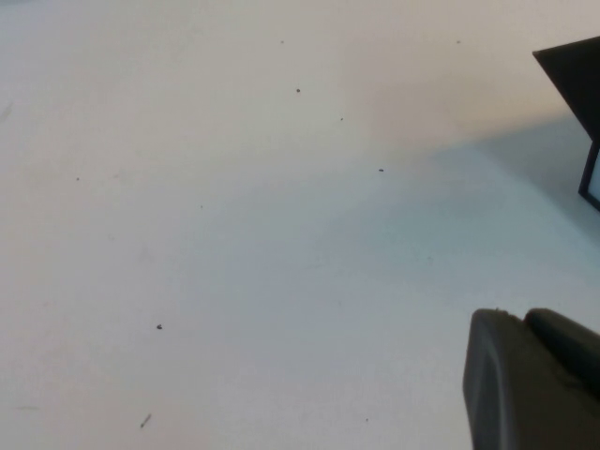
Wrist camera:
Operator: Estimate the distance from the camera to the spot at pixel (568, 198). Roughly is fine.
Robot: 31 cm
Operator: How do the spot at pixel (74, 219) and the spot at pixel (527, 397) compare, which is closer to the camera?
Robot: the spot at pixel (527, 397)
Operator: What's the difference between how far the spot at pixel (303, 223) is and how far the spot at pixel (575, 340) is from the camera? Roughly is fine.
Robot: 23 cm
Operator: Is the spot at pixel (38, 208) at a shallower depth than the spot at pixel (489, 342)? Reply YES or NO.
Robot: NO
